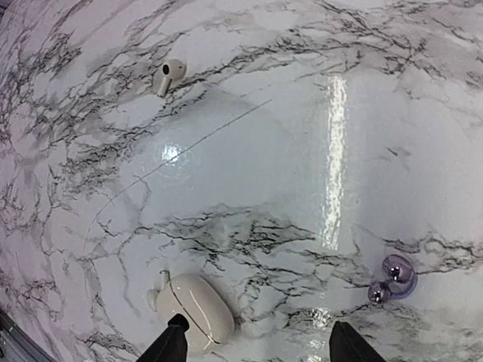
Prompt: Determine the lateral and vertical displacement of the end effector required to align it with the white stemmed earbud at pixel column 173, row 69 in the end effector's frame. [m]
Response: Left by 0.059 m, up by 0.088 m

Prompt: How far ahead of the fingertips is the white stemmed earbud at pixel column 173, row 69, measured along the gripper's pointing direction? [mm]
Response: 141 mm

